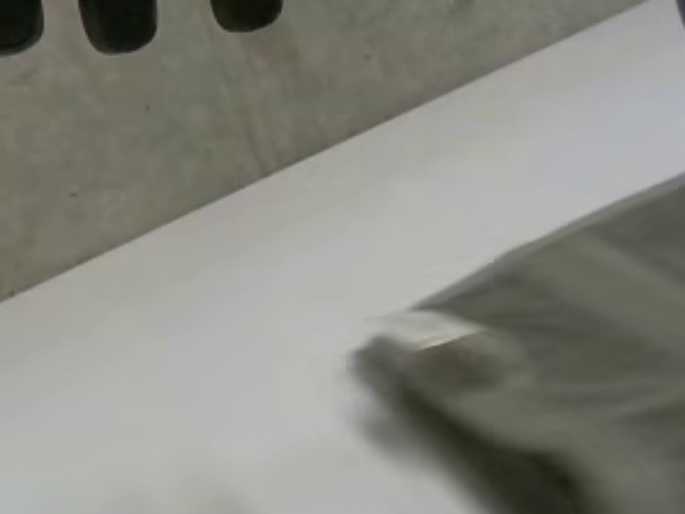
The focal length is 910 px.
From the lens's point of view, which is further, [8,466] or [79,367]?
[79,367]

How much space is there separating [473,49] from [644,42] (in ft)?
0.453

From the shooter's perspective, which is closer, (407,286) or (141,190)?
(407,286)

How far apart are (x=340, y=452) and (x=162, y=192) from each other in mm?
417

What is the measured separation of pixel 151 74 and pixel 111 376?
0.993 feet

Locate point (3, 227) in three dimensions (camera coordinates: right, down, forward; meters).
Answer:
(-0.248, -0.022, 0.648)

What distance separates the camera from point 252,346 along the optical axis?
1.416ft

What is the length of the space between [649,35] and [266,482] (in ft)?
1.889

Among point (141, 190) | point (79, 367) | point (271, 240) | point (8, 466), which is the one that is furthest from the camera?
point (141, 190)

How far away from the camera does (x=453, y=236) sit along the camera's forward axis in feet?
1.575

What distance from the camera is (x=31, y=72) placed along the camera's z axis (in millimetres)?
638

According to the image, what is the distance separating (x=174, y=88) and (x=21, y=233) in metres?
0.158

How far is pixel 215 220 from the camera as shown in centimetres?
66.5

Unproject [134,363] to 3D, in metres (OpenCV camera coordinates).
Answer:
(-0.108, 0.055, 0.460)

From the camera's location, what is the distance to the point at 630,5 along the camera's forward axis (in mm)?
870

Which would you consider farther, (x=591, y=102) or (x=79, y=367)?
(x=591, y=102)

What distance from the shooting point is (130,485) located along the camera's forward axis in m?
0.348

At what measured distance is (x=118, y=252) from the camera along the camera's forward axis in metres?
0.671

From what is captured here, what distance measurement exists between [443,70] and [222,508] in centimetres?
55.4

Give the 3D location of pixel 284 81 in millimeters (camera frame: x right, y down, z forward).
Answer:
(-47, -139, 728)

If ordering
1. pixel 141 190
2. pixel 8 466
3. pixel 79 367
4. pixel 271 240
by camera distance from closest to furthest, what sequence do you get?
pixel 8 466
pixel 79 367
pixel 271 240
pixel 141 190

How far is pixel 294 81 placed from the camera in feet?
2.402

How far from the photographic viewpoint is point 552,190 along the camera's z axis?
0.499 m
